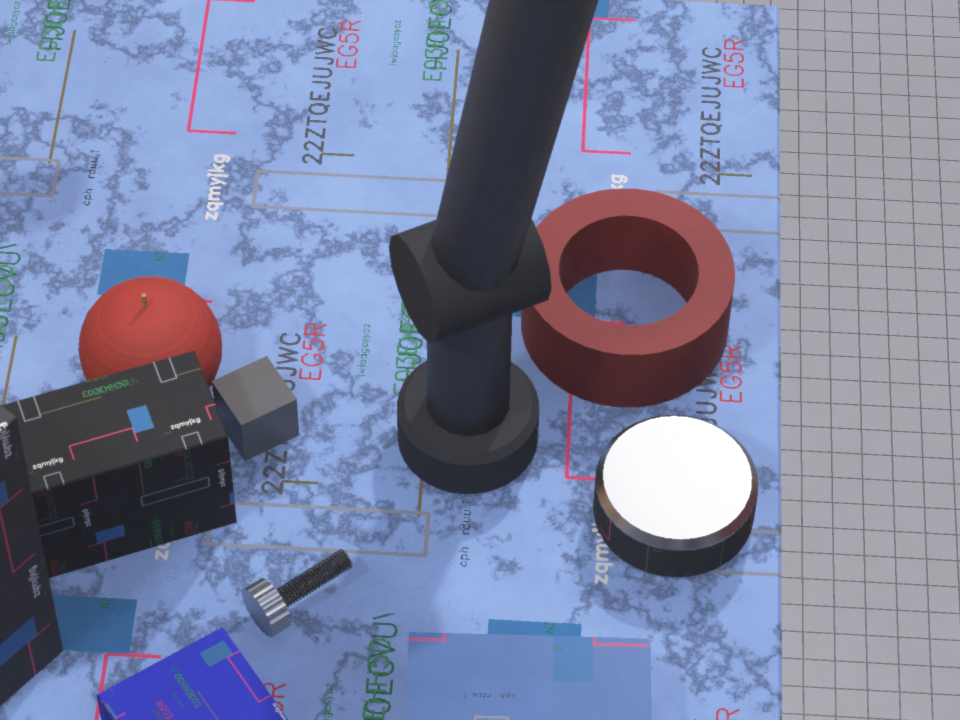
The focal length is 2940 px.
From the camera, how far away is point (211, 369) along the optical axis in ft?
5.112

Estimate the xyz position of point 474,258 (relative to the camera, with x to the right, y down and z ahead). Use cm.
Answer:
(-0.3, -4.8, 140.0)

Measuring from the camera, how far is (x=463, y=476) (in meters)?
1.541

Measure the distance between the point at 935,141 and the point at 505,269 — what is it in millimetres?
1254

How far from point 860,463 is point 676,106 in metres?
0.735

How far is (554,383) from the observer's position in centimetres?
160.3

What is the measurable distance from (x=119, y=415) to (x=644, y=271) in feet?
1.074

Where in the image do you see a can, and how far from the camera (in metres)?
[675, 496], 1.518 metres

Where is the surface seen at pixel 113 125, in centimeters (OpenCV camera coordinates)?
(-21.4, -13.7, 171.2)

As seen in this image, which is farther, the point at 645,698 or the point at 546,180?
the point at 546,180

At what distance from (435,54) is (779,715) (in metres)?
0.483

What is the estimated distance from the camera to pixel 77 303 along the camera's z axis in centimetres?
163.3

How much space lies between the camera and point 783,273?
251.2 cm

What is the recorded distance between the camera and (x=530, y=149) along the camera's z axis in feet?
4.263

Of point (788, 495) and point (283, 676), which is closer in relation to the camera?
point (283, 676)

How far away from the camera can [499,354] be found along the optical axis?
4.898 ft

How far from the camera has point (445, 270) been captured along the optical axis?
1427mm

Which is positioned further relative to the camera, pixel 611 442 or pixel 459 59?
pixel 459 59
